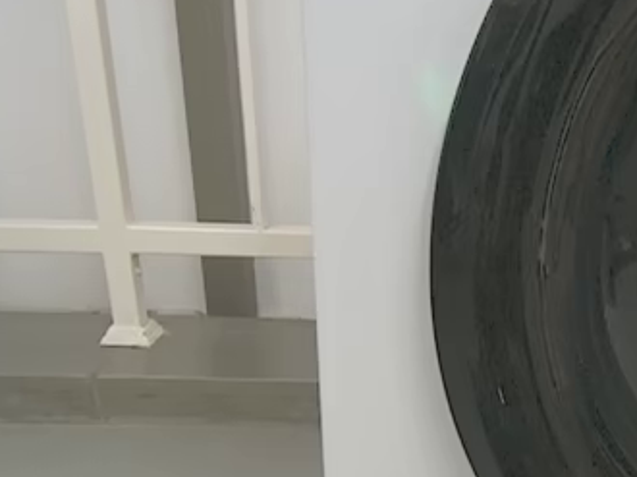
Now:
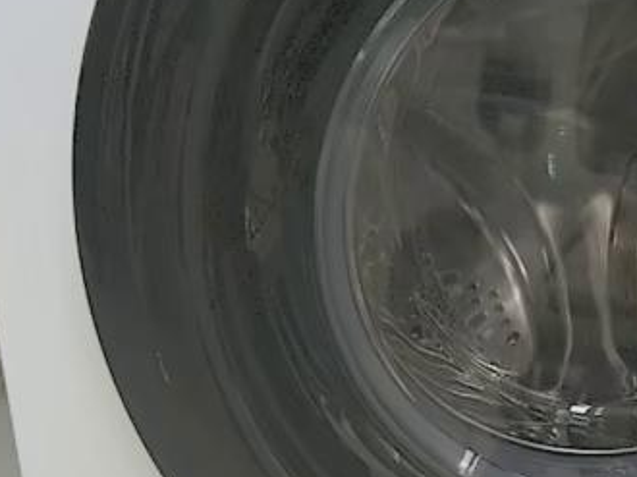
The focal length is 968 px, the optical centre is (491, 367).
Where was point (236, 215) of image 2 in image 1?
[575, 238]
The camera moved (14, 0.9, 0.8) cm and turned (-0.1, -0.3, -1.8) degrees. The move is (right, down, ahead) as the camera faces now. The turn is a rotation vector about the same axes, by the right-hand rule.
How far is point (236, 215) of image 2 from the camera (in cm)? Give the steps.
In image 1: (575, 238)
Lens distortion: small
Without the rotation = (575, 238) rotated by (0.1, 0.3, 1.8) degrees = (584, 239)
Disparity in x = 584 - 236 = 348 px
Pixels from centre = 584 - 491 = 93 px
Depth = (focal length · move right - pixels from centre · move ahead) / disparity = (968 · 14 - 93 · 0.8) / 348 = (13552 - 74.4) / 348 = 13477.6 / 348 = 38.7 cm
